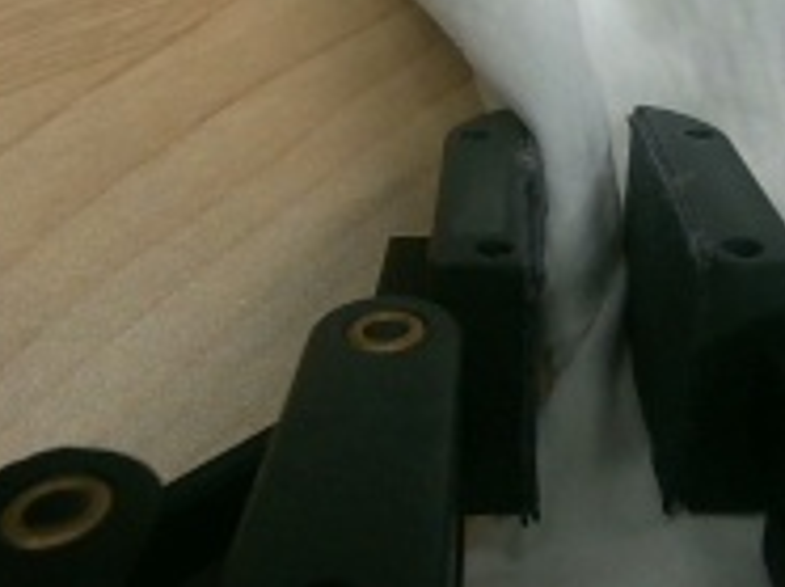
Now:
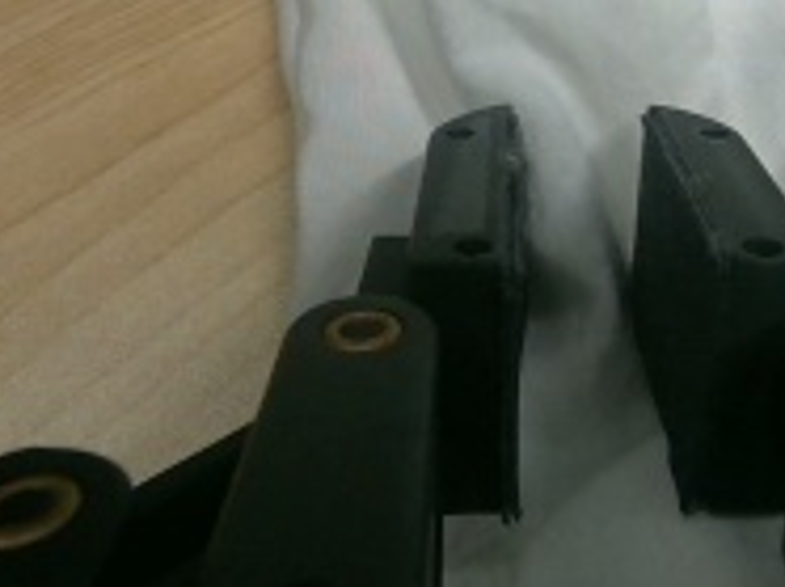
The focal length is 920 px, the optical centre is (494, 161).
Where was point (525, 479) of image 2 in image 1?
moved
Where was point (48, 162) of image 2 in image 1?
[330, 8]
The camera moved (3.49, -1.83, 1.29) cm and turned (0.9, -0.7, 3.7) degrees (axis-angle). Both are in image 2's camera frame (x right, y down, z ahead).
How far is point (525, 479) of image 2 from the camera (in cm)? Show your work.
In image 1: it moved, so can't triangulate
Depth by eye ≈ 9.1 cm
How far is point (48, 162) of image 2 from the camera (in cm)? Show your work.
In image 1: (330, 8)
Lens distortion: small
With the camera's turn undone = (330, 8) rotated by (-0.9, 0.7, -3.7) degrees = (333, 34)
Parallax in x = 333 - 48 = 285 px
Pixels from centre = 333 - 494 = -161 px
Depth = (focal length * move right - pixels from centre * move ahead) / parallax = (920 * 3.49 - (-161) * 1.29) / 285 = (3210.8 - (-207.69)) / 285 = 3418.49 / 285 = 12.0 cm
